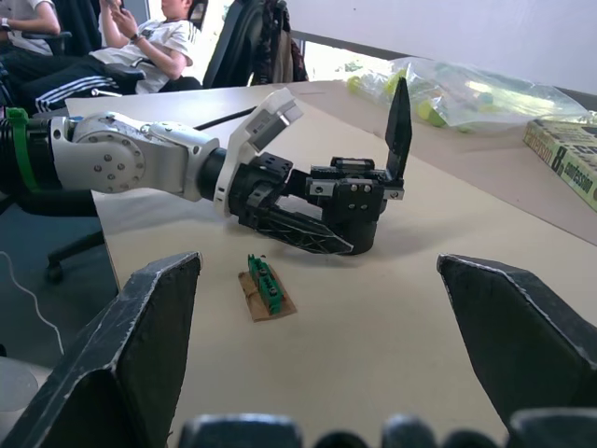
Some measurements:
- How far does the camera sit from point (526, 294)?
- Around 7.0 centimeters.
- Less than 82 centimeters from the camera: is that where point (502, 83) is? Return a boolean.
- true
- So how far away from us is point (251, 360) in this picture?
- Roughly 20.8 centimeters.
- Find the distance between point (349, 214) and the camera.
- It's 27.9 centimeters away.
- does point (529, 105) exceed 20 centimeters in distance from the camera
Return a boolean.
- true
